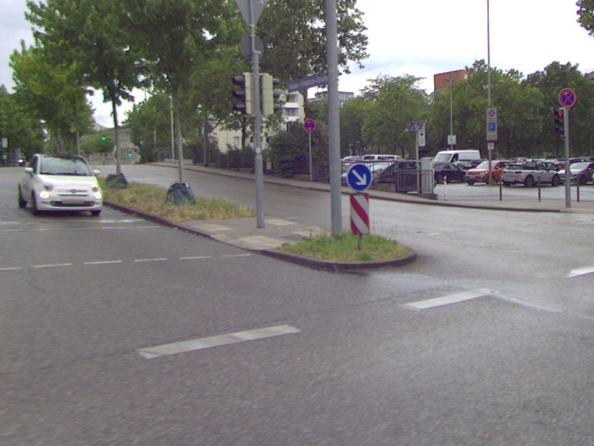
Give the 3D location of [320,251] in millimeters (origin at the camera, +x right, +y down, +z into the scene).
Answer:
(365, 405, 9318)

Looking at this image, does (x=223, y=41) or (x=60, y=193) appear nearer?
(x=60, y=193)

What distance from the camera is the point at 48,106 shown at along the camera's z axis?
49.4 metres

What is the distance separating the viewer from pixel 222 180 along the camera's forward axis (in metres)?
29.7

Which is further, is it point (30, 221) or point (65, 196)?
point (65, 196)

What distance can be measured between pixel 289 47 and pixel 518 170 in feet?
55.0

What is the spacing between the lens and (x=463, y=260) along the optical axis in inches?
354

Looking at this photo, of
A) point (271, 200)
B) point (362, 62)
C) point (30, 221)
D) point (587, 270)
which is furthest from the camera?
point (362, 62)

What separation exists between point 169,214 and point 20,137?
70949 mm

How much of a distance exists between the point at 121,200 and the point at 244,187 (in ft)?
26.8

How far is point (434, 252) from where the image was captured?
9721mm

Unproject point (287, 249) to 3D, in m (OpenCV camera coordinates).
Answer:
(-0.15, 0.41, 9.65)

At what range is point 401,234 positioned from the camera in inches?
474

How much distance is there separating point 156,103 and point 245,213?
47.0 meters

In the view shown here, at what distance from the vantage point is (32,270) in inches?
312

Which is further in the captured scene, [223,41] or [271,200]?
[271,200]

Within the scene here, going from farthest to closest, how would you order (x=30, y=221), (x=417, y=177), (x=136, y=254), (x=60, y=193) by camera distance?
(x=417, y=177) > (x=60, y=193) > (x=30, y=221) > (x=136, y=254)

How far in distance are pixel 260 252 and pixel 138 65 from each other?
49.8 ft

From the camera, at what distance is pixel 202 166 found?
4067cm

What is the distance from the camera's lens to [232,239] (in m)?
11.3

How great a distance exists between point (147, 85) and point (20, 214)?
8.55 meters

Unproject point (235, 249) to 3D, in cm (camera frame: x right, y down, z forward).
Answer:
(-102, 42, 1010)

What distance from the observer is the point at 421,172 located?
23.5 metres
